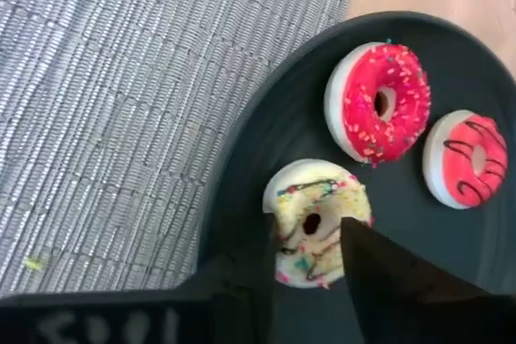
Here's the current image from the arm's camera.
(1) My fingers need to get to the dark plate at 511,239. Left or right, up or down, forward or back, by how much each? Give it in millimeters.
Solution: right 135, down 50 and forward 74
